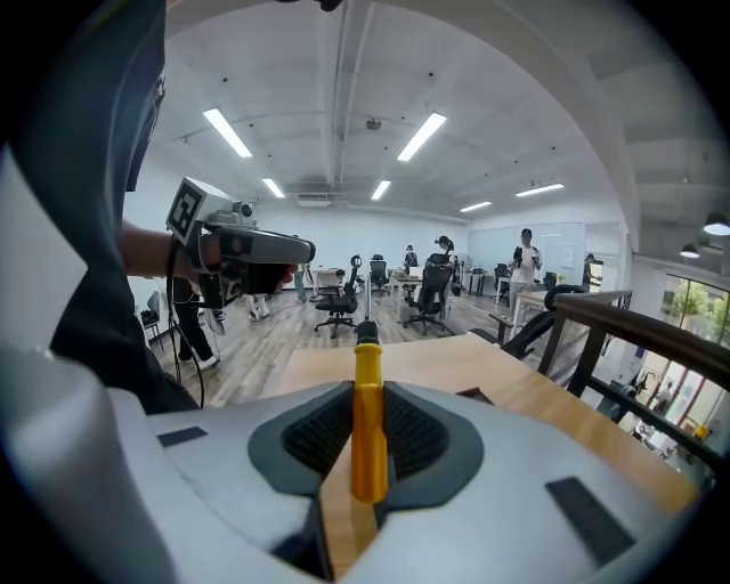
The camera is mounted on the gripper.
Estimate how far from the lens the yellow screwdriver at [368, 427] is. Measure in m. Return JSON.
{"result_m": 0.09}

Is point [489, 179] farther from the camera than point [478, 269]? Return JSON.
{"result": false}

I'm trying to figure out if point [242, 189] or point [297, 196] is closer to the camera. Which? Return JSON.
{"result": "point [242, 189]"}

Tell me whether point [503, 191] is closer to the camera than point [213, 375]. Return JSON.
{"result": false}

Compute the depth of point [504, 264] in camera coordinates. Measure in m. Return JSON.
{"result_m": 4.44}

